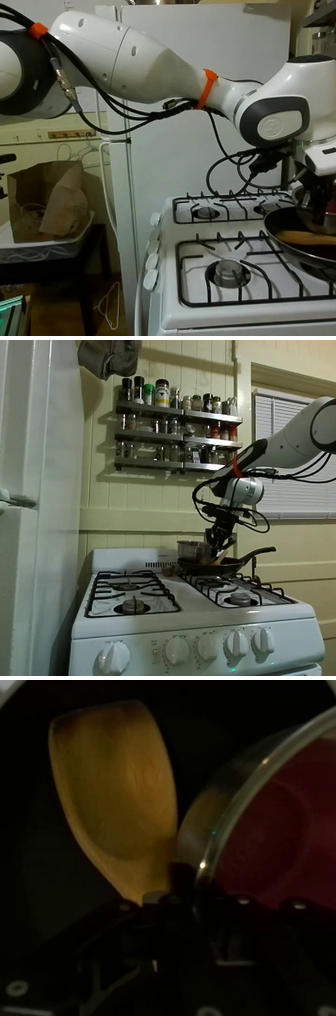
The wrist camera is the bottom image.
How much more remote from the camera is the pink bowl at (329,834) than the wooden spoon at (119,783), in millimetres? Answer in JSON.

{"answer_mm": 34}

How far does the pan at (7,862) lie from the point of view of this shot, in millimetres? Answer in JSON.

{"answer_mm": 192}

what is distance of the spot at (1,898) to the camera
In millimetres, please. Answer in JSON.

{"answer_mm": 191}

Estimate the true distance between the wooden spoon at (119,783) and the pink bowl at (329,834). In millimetres, please. Answer in JSON.

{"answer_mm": 141}

Estimate the camera's range to the spot at (134,744). In millimetres, please. Answer in JSON.

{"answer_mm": 206}

Checking: how far is the spot at (270,760) from my camera right now, in millimetres? Answer in JSON.

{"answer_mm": 133}

Please tell me the depth of the spot at (307,962) as seen from the camera. In millimetres, please. Answer in JSON.

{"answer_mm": 93}

